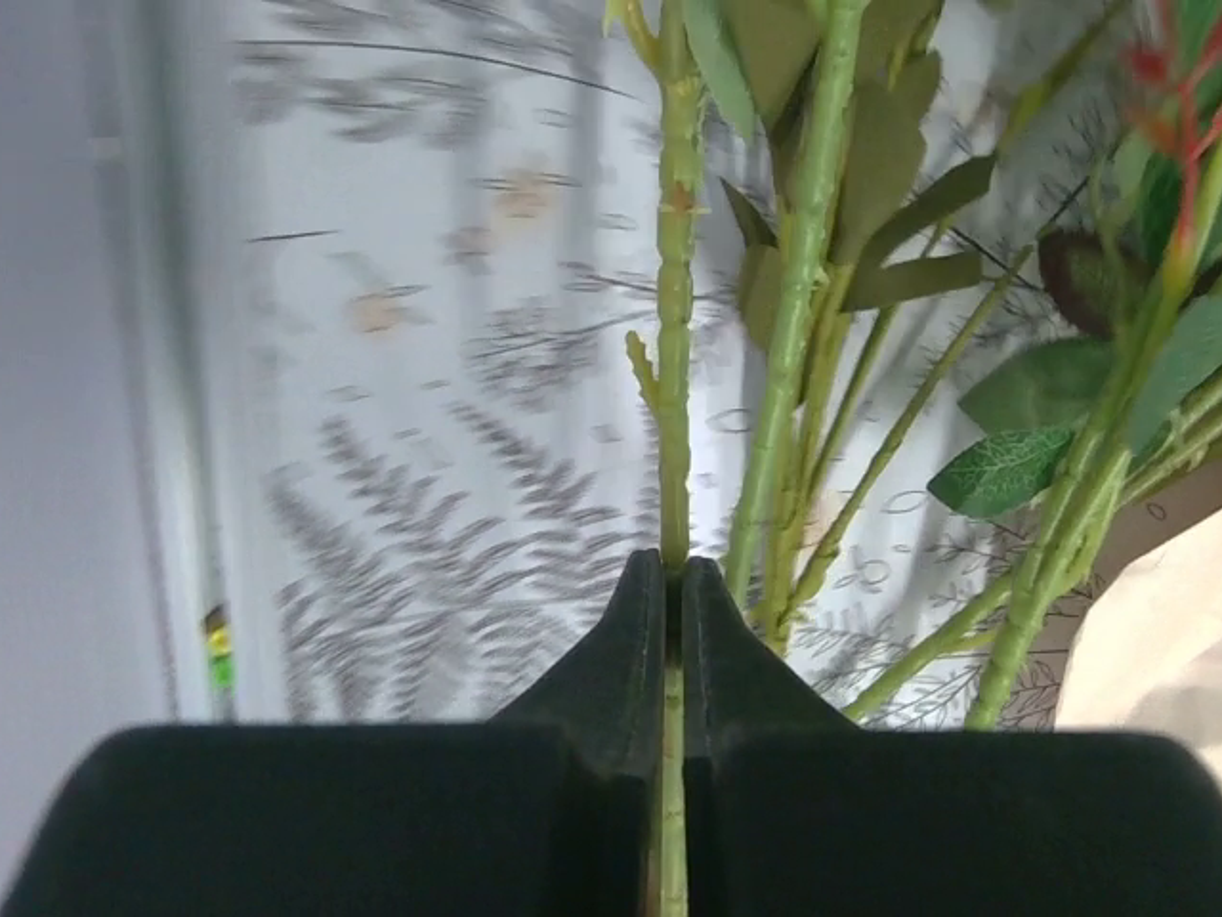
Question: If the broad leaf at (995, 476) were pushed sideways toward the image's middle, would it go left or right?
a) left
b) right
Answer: a)

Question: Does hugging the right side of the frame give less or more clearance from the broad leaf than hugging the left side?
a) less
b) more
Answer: a)

